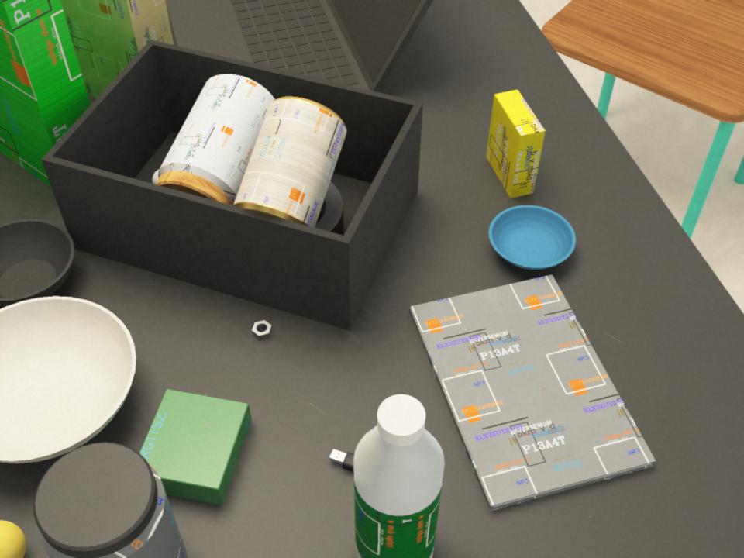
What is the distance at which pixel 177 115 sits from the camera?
1.004 metres

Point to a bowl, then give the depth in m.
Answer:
(32, 260), 0.897 m

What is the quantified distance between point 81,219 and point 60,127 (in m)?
0.100

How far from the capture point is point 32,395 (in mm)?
792

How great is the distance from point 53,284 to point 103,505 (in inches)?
12.17

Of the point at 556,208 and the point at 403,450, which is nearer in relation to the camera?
the point at 403,450

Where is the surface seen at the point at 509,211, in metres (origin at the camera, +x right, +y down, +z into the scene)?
(0.140, -0.068, 0.921)

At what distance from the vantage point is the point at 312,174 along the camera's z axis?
783mm

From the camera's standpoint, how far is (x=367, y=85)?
107.0 centimetres

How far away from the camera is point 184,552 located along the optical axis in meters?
0.682

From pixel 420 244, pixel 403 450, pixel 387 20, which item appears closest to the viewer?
pixel 403 450

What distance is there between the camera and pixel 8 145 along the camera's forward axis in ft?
3.205

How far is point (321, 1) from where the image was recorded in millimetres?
1187

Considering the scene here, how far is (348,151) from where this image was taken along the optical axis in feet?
3.119

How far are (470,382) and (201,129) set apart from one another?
13.27 inches

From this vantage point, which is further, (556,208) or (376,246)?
(556,208)

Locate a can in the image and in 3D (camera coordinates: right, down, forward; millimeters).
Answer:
(292, 161), at (-68, -101, 776)

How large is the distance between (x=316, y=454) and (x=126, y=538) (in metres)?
0.213

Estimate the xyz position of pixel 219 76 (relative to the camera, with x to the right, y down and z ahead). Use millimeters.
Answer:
(-146, -195, 867)
